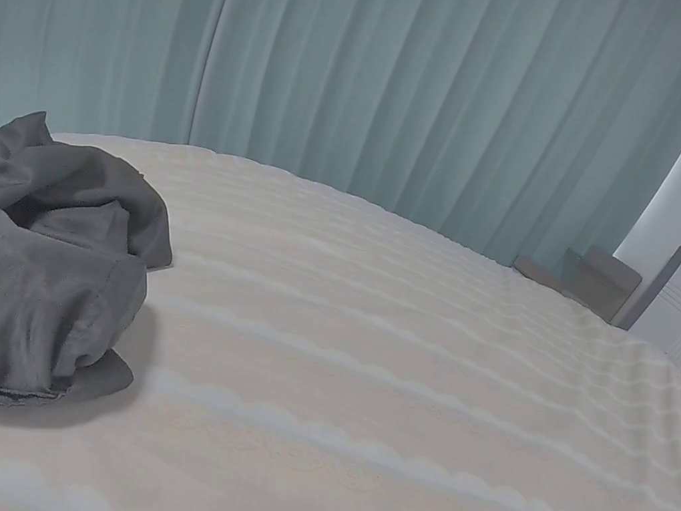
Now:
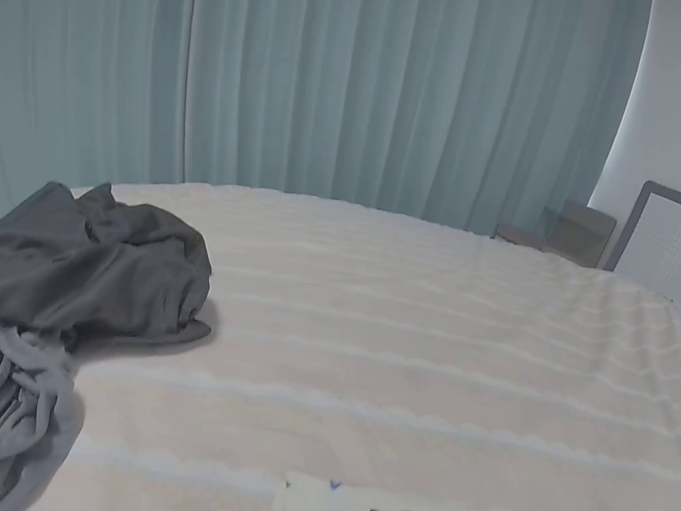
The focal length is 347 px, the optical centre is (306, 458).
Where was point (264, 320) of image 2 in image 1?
[230, 366]
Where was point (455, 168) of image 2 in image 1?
[486, 189]
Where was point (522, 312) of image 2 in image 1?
[564, 382]
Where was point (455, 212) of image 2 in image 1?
[475, 235]
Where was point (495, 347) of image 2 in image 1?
[550, 445]
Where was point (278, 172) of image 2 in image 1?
[294, 154]
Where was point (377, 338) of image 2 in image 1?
[408, 424]
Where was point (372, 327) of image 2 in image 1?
[400, 400]
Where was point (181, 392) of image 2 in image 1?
out of view
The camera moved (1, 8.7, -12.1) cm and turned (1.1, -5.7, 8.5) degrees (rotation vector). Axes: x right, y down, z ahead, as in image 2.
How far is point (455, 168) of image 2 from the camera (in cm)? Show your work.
Match in image 1: (486, 189)
Lens distortion: too large to triangulate
Depth by eye ≈ 104.5 cm
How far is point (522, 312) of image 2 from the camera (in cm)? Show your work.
Match in image 1: (564, 382)
Lens distortion: too large to triangulate
Depth by eye ≈ 45.9 cm
